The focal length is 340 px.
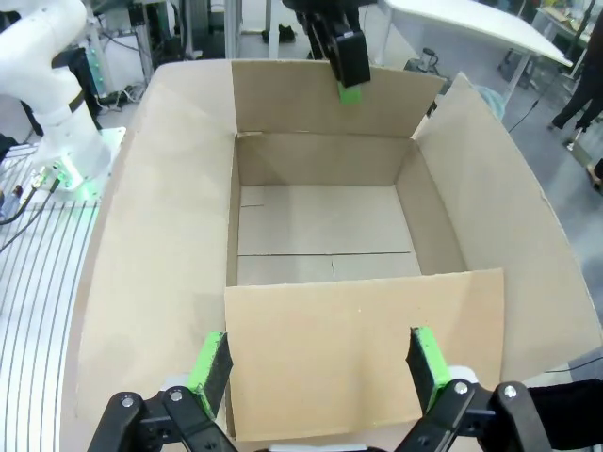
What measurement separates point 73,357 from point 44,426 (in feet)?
0.732

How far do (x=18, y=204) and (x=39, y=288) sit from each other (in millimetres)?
294

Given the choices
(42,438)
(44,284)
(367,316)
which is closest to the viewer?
(367,316)

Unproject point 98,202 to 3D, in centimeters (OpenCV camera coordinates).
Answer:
(-43.9, -7.6, 67.7)

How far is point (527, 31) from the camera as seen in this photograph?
0.978 m

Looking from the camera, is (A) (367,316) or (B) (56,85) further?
(B) (56,85)

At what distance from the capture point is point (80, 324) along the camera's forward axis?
39.5 cm

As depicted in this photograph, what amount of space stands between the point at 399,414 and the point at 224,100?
59.9cm

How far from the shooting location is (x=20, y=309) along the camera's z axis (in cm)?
52.5

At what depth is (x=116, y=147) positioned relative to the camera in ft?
2.461

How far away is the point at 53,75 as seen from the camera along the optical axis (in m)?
0.487

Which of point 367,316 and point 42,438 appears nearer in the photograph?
point 367,316

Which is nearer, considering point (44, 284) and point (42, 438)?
point (42, 438)

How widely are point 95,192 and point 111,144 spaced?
0.150 meters

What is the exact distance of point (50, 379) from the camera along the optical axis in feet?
1.519

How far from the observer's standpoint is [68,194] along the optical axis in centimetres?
67.7

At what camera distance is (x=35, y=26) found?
1.258 feet

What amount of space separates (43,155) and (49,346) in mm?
434

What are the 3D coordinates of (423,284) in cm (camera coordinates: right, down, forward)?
(11.1, 4.2, 28.4)

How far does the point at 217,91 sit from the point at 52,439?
727mm

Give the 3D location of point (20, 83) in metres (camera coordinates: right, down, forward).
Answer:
(-0.493, -0.275, 0.421)

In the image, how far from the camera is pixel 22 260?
0.586 m

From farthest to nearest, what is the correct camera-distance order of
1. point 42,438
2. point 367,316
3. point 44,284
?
point 44,284 → point 42,438 → point 367,316
